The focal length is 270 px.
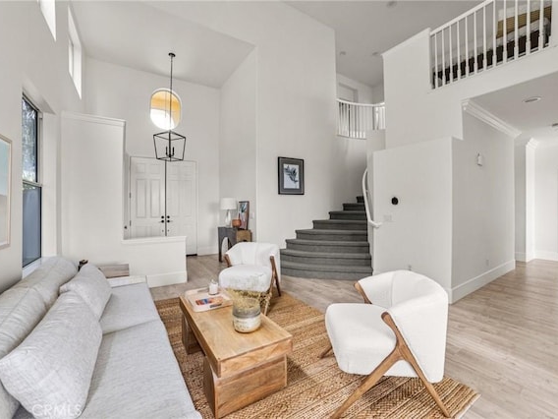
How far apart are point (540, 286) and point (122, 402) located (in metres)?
5.52

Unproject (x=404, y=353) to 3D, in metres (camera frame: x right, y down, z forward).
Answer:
(0.73, 0.84, 1.55)

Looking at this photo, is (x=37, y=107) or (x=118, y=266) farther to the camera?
(x=118, y=266)

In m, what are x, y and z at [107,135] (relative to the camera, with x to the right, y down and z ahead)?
(-2.52, -1.09, 4.03)

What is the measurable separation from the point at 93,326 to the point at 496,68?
185 inches

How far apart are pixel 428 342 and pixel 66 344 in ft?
6.23

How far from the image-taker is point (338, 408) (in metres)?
1.66

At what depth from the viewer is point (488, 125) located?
4.14 meters

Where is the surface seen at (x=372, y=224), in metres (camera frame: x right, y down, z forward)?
(1.52, 0.24, 4.30)

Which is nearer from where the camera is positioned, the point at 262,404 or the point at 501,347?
the point at 262,404

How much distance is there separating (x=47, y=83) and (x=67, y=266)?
2.03m

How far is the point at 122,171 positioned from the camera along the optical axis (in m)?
4.10

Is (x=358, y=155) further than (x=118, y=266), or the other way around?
(x=358, y=155)

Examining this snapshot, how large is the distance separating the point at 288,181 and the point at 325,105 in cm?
218

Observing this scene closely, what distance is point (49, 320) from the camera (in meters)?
1.39

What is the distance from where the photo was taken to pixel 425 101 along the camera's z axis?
3.95 m

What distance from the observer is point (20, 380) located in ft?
3.41

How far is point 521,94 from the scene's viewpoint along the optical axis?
3.29 m

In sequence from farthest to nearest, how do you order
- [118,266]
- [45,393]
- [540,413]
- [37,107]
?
[118,266], [37,107], [540,413], [45,393]

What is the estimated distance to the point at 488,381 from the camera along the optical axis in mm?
1922

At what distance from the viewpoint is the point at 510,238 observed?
492 centimetres

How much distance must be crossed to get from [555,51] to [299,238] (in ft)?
14.8

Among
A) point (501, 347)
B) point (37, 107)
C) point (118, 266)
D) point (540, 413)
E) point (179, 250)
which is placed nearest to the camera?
point (540, 413)
